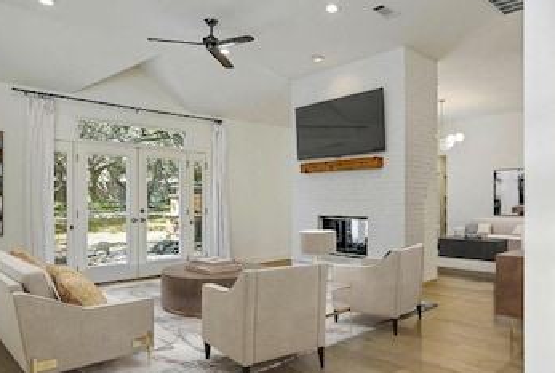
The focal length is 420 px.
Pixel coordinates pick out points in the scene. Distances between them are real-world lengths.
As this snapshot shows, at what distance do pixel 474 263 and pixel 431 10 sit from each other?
4.49 metres

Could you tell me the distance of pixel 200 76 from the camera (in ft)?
23.2

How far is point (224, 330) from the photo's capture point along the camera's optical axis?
309cm

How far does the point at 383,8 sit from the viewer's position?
4830 mm

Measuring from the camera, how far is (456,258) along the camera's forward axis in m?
7.55

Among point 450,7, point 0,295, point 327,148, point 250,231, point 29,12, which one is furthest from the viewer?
point 250,231

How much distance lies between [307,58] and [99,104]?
10.7 feet

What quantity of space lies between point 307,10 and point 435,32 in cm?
174

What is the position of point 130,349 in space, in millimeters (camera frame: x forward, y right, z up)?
(3334, -1058, -1219)

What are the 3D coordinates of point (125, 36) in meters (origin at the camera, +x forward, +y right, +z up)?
(6.13, -1.99, 2.04)

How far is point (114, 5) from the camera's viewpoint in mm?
5196

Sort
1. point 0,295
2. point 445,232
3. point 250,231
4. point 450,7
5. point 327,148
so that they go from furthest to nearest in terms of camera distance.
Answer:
point 445,232 → point 250,231 → point 327,148 → point 450,7 → point 0,295

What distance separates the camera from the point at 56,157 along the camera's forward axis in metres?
6.66

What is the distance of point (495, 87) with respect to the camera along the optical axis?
7.63m

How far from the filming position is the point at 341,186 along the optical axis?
682cm

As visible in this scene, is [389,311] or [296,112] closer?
[389,311]

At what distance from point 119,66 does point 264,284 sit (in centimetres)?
485

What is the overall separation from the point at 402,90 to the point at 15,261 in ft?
16.0

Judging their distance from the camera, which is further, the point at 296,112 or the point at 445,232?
the point at 445,232

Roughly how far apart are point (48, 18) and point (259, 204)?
4.66 m

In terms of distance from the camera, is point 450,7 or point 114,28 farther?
point 114,28

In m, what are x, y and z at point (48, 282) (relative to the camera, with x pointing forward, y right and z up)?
(3.19, -1.55, -0.67)

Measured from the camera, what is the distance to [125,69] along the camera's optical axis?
6899mm
